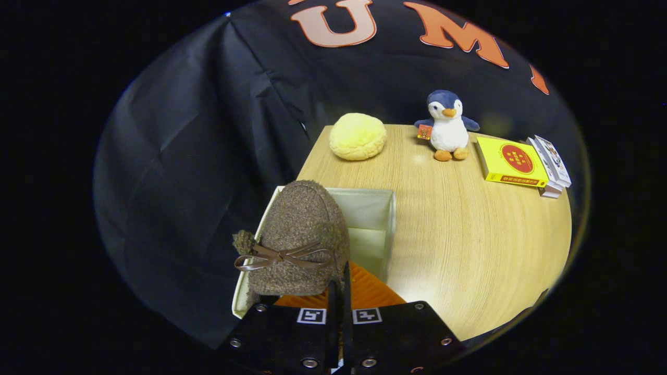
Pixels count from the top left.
depth from camera for the point at (254, 271)
Round it. Don't use digits. -> Eleven centimetres
Could you figure out which of the brown fleecy shoe at (299, 234) and the tabletop at (458, 234) is farther away? -> The tabletop
Which of the plush penguin at (447, 126) and the point at (283, 255) is at the greater distance from the camera? -> The plush penguin at (447, 126)
Ranking the yellow round cushion at (357, 136) and the point at (480, 244) by distance from the camera, which comes out farther? -> The yellow round cushion at (357, 136)
depth of the point at (444, 242)
Round it. Don't use digits. -> Thirty-one centimetres
Is the point at (319, 235) nearer than 17 centimetres to the camera or not? Answer yes or no. -> Yes
From where this photo was taken, how far away is the point at (235, 205)? Round it. Don't use digits. -> Seventy-one centimetres
